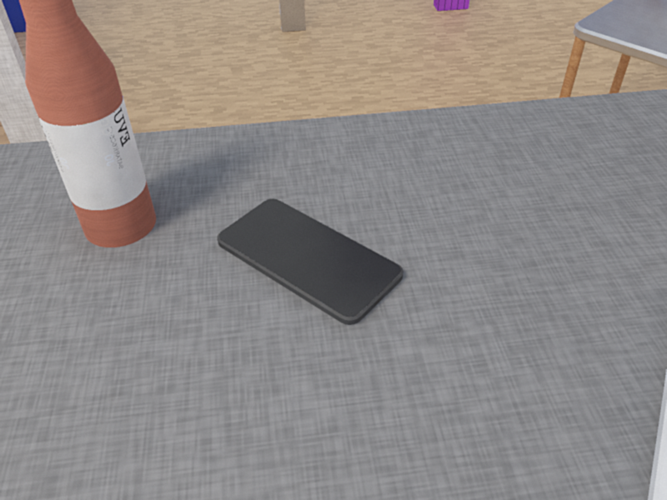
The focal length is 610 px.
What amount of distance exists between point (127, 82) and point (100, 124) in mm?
2054

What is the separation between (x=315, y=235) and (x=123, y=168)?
156 mm

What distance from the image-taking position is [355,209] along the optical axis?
1.749 ft

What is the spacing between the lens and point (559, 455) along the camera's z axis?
36.5 cm

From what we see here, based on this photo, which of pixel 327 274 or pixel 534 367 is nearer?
pixel 534 367

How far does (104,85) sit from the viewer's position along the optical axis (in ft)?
1.378

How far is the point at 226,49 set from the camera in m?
2.507

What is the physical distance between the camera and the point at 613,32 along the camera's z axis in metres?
1.522

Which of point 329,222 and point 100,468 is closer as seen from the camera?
point 100,468

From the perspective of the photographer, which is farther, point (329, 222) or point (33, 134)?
point (33, 134)

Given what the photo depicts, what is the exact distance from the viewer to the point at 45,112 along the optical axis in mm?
419

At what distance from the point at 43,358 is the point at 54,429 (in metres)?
0.060

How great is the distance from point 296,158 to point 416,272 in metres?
0.184

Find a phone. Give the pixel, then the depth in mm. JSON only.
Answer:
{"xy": [312, 260], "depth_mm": 476}

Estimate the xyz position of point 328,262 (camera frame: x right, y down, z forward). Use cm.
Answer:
(-0.4, 0.9, 47.5)

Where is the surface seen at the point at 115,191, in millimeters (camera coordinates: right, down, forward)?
(-166, -45, 468)

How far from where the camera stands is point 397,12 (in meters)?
2.752

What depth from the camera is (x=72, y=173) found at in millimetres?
452
